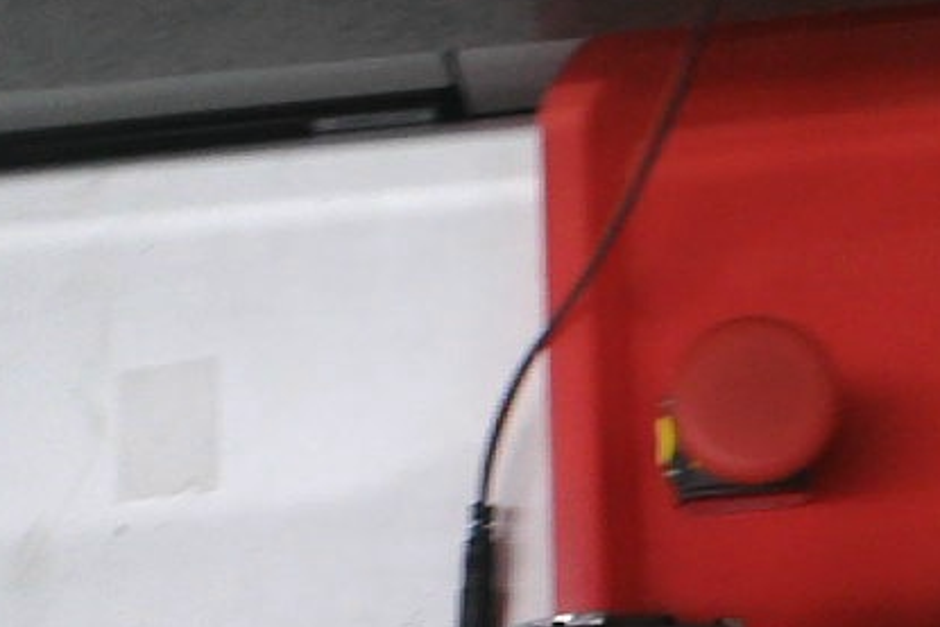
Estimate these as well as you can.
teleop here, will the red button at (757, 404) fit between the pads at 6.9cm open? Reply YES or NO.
YES.

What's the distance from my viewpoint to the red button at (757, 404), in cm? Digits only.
24.7

